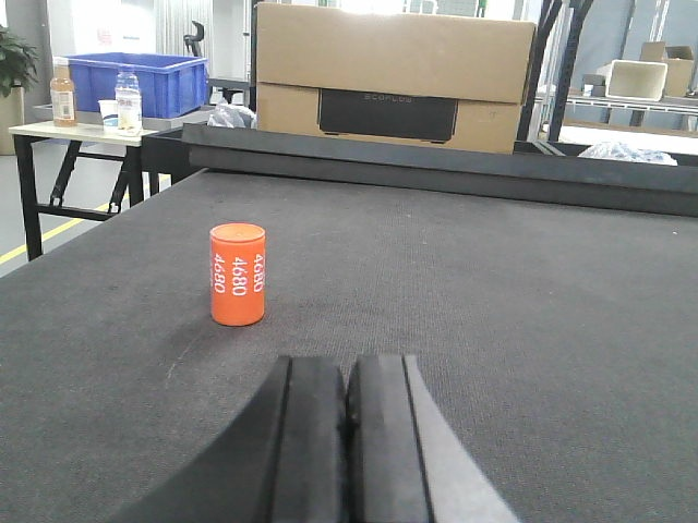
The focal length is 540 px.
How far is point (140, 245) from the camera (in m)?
0.64
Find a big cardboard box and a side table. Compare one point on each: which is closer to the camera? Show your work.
Big cardboard box: at (394, 77), depth ≈ 93.4 cm
Side table: at (65, 133), depth ≈ 151.0 cm
Comparison: 93.4 < 151.0
Closer: big cardboard box
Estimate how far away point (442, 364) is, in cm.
43.6
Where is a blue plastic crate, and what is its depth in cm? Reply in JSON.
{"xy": [164, 89], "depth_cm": 161.9}
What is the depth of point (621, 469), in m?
0.34
